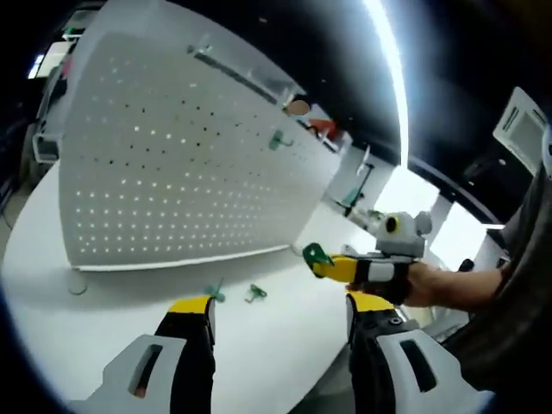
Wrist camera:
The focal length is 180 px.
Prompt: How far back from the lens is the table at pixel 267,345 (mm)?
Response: 268

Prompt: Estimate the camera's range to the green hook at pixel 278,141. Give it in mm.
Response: 361

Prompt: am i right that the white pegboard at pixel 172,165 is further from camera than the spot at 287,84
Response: no

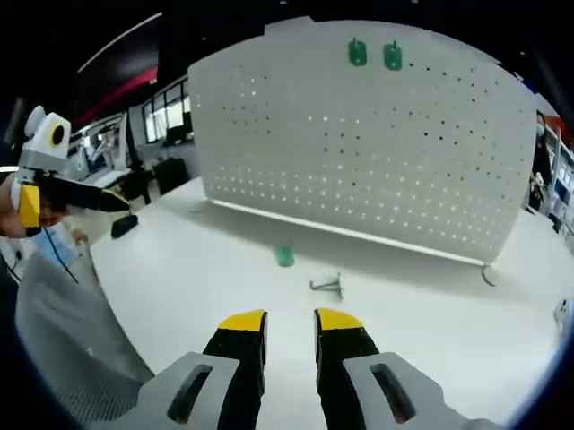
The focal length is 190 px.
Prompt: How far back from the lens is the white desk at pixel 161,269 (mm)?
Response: 273

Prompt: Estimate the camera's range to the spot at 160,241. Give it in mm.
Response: 340

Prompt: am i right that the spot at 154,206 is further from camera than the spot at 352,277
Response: yes

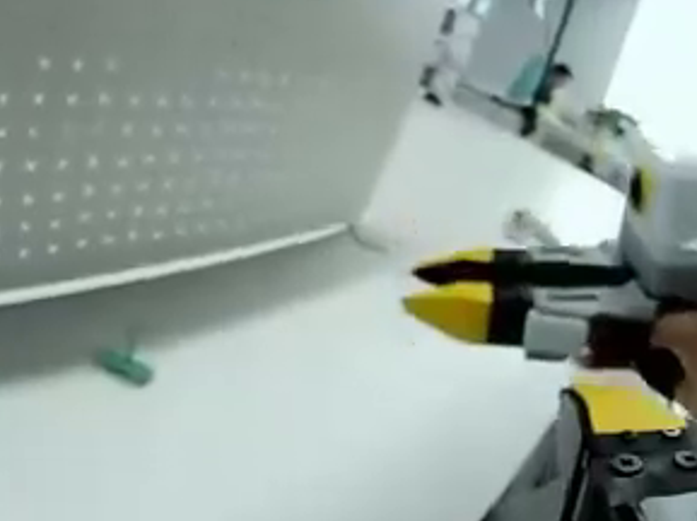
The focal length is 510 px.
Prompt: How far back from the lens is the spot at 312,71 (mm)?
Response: 466

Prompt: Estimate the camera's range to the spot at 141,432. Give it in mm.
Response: 322

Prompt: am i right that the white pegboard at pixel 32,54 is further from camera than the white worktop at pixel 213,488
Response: no

